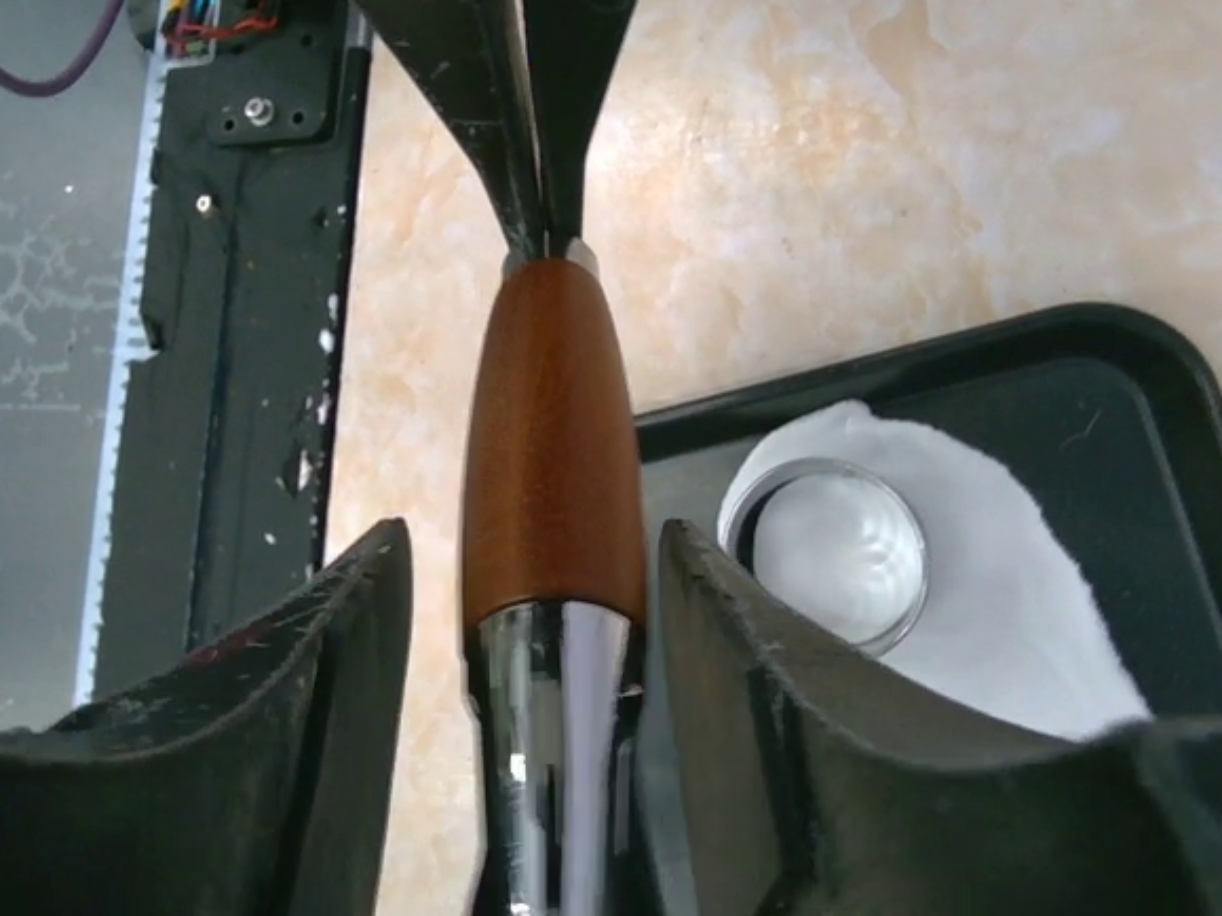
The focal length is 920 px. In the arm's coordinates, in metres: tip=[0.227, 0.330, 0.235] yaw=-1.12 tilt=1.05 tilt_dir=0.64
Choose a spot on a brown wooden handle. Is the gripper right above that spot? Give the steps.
Brown wooden handle: at (551, 482)
Spot straight below the gripper: (537, 541)
Error right in the picture ≈ 0.009 m
Error up in the picture ≈ 0.008 m
Picture right, in the arm's axes = (cos(yaw), sin(yaw)) = (cos(-1.12), sin(-1.12)) = (0.436, -0.900)
Picture up, in the arm's axes = (-sin(yaw), cos(yaw)) = (0.900, 0.436)
Move = error right × picture right + error up × picture up = 0.009 × (0.436, -0.900) + 0.008 × (0.900, 0.436) = (0.011, -0.005) m
Goal = tip + move = (0.227, 0.330) + (0.011, -0.005) = (0.238, 0.325) m
Length of the move = √(0.011² + (-0.005)²) = 0.012 m
Lined up (within 0.02 m)? 0.012 < 0.02, so yes
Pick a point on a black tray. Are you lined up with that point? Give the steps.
Black tray: at (1073, 389)
Spot straight below the gripper: (537, 541)
Error right in the picture ≈ 0.129 m
Error up in the picture ≈ 0.057 m
Picture right, in the arm's axes = (cos(yaw), sin(yaw)) = (cos(-1.12), sin(-1.12)) = (0.436, -0.900)
Picture up, in the arm's axes = (-sin(yaw), cos(yaw)) = (0.900, 0.436)
Move = error right × picture right + error up × picture up = 0.129 × (0.436, -0.900) + 0.057 × (0.900, 0.436) = (0.108, -0.091) m
Goal = tip + move = (0.227, 0.330) + (0.108, -0.091) = (0.335, 0.239) m
Length of the move = √(0.108² + (-0.091)²) = 0.141 m
Lined up (within 0.02 m)? 0.141 ≥ 0.02, so no
